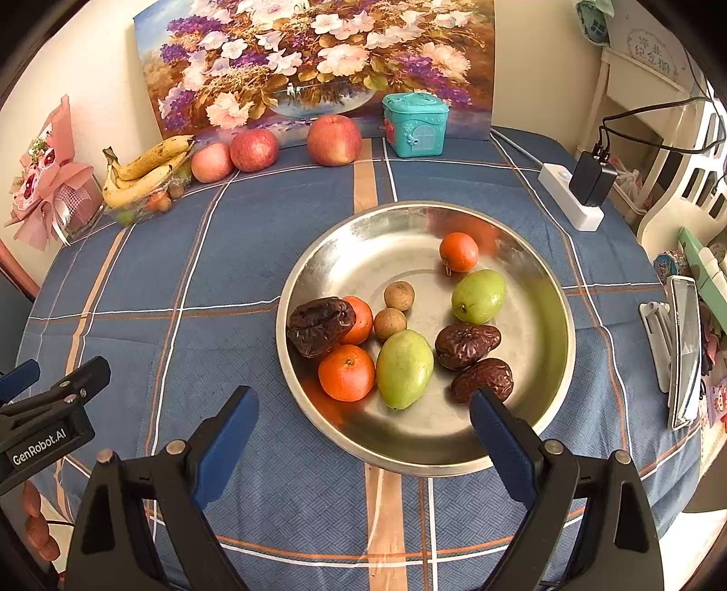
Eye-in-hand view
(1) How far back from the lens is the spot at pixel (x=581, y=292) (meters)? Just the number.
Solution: 0.225
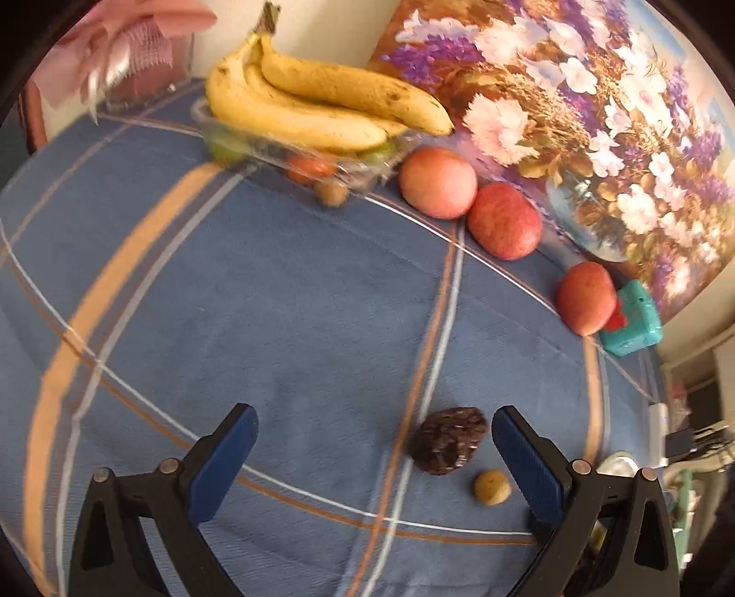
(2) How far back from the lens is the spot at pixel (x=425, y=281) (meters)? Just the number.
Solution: 0.209
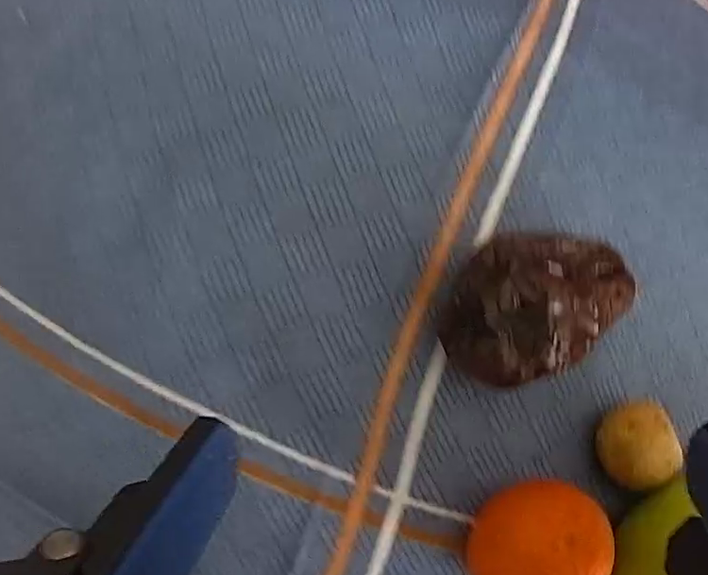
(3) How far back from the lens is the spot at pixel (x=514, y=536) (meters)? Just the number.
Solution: 0.120
